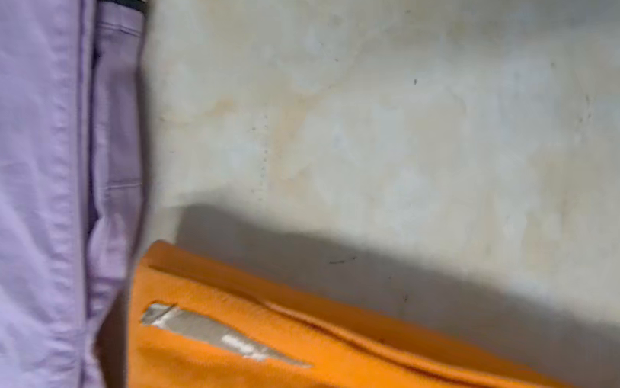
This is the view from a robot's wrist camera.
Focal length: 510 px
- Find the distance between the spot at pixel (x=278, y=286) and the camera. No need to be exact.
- About 187 mm
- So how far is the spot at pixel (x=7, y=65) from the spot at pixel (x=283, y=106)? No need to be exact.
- About 117 mm
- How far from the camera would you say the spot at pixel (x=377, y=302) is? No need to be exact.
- About 195 mm
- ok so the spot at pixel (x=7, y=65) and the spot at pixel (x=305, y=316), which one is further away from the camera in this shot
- The spot at pixel (x=7, y=65)
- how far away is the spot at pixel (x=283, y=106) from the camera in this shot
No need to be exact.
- About 208 mm
